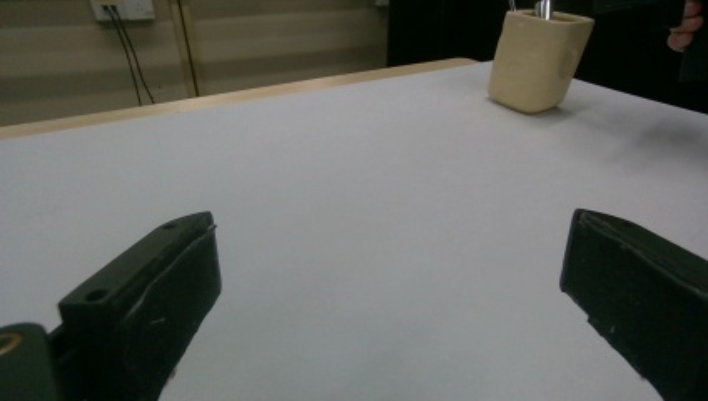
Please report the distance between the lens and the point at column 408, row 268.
approx. 23.2 cm
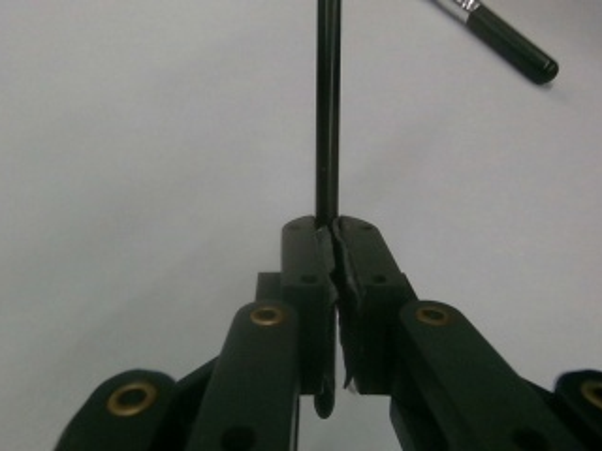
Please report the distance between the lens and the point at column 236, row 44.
approx. 27.0 cm
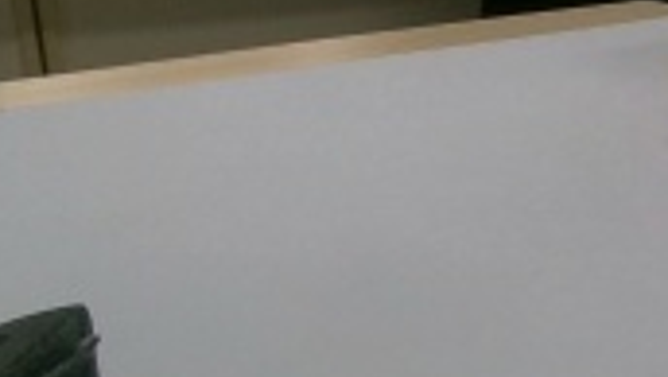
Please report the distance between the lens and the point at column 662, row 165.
approx. 41.2 cm
